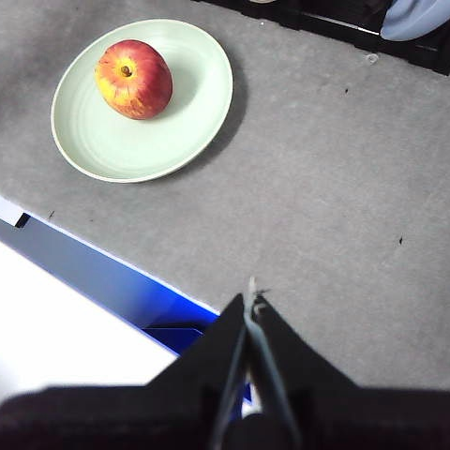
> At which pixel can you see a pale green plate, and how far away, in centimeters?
column 112, row 144, 45.5 cm
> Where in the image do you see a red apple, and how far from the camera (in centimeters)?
column 135, row 79, 40.2 cm
